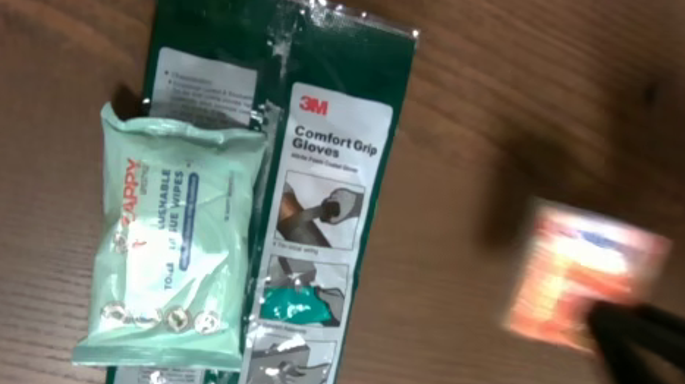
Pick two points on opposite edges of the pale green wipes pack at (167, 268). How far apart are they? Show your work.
True span ~ 12.4 cm
Endpoints: (157, 363), (184, 123)
Apparent span = sqrt((184 - 157)**2 + (363 - 123)**2) = 242 px
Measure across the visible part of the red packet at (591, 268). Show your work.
True span ~ 7.2 cm
Endpoints: (569, 347), (606, 217)
Apparent span = sqrt((606 - 569)**2 + (347 - 217)**2) = 135 px
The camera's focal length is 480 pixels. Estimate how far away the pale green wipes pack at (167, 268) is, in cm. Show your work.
Distance = focal length * true span / apparent span = 480 * 12.4 / 242 = 24.6 cm
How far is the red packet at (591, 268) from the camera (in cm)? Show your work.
Distance = focal length * true span / apparent span = 480 * 7.2 / 135 = 25.6 cm
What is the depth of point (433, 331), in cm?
32.8
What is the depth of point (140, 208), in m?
0.22
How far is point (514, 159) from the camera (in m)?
0.32
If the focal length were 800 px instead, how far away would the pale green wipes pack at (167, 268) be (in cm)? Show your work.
Distance = focal length * true span / apparent span = 800 * 12.4 / 242 = 41.0 cm
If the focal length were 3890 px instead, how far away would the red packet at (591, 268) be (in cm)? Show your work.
Distance = focal length * true span / apparent span = 3890 * 7.2 / 135 = 207.5 cm
